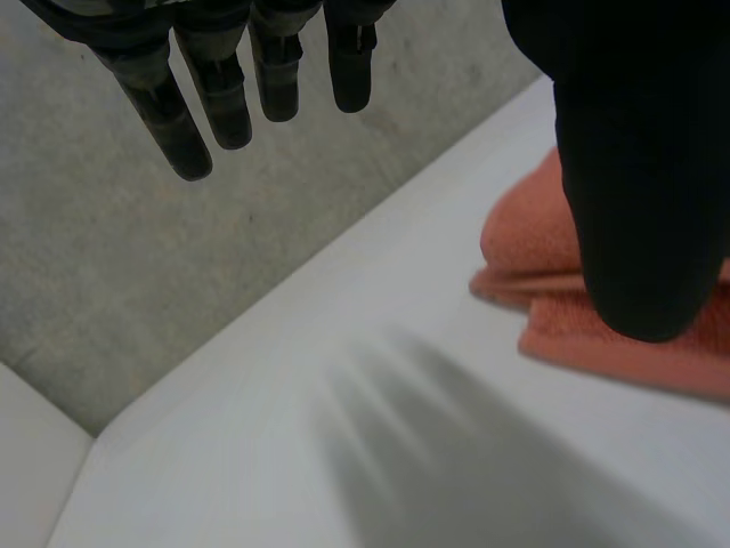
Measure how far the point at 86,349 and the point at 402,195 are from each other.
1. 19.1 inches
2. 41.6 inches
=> 1
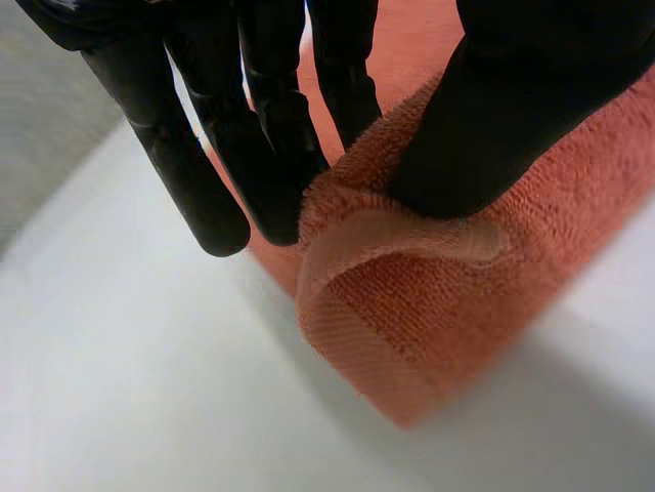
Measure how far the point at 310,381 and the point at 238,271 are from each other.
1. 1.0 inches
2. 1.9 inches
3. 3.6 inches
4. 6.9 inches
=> 3
